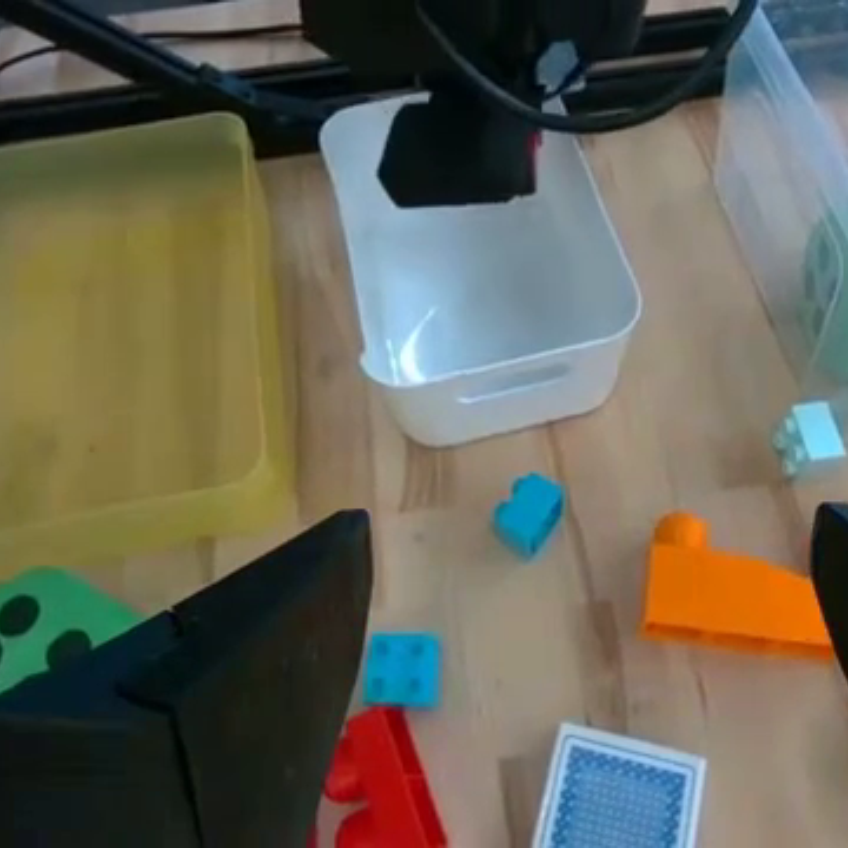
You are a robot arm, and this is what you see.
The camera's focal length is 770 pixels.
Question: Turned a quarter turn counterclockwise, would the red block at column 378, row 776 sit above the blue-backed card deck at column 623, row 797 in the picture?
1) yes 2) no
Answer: 2)

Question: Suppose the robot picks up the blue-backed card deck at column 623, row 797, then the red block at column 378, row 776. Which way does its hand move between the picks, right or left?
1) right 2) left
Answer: 2)

